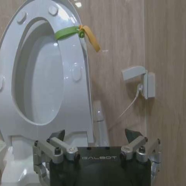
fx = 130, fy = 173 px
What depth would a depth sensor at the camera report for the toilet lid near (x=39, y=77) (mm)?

522

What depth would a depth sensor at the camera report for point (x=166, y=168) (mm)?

564

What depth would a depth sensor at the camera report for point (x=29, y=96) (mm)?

516

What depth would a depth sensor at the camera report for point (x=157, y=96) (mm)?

613

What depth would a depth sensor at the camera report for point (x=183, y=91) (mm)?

404

